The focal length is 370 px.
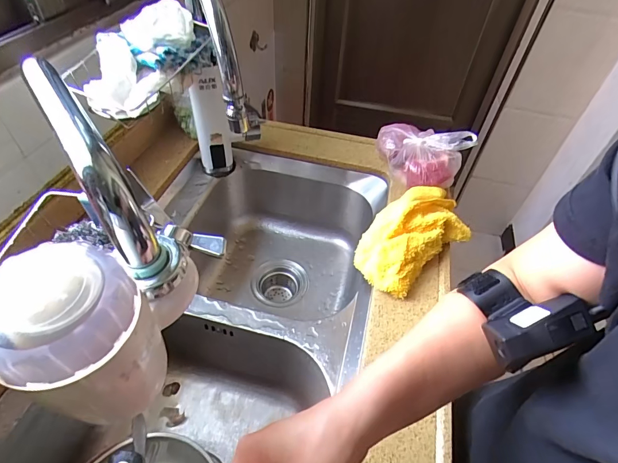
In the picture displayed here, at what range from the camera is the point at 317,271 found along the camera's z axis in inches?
28.93

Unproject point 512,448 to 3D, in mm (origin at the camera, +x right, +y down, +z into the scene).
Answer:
(157, 168, 284)

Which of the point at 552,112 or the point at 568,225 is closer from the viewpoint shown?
the point at 568,225

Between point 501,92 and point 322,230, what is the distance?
0.94 metres

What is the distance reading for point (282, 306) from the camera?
68.2cm

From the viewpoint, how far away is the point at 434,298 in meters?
0.49

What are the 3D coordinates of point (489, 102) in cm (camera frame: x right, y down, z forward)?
(67.3, -48.3, 137.4)

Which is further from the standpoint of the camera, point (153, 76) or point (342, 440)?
point (153, 76)

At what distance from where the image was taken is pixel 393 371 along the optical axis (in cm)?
25.9

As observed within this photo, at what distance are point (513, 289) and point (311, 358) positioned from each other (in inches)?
10.33

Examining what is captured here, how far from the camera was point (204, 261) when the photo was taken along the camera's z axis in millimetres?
700

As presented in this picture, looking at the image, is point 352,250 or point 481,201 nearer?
point 352,250

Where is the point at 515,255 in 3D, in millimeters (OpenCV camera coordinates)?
(181, 21, 322)

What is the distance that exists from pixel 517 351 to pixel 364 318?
0.25 m

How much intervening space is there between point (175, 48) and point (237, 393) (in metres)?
0.49

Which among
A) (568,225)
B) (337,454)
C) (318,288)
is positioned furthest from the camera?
(318,288)

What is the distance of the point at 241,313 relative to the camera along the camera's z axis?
1.626ft

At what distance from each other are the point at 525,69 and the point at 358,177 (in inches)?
34.19

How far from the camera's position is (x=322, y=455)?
22.0 cm

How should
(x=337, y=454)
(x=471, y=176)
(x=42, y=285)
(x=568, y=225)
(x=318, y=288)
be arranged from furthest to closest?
1. (x=471, y=176)
2. (x=318, y=288)
3. (x=568, y=225)
4. (x=337, y=454)
5. (x=42, y=285)

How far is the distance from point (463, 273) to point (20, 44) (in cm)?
160.2

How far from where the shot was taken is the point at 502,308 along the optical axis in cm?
29.3

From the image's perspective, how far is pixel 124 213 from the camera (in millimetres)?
211
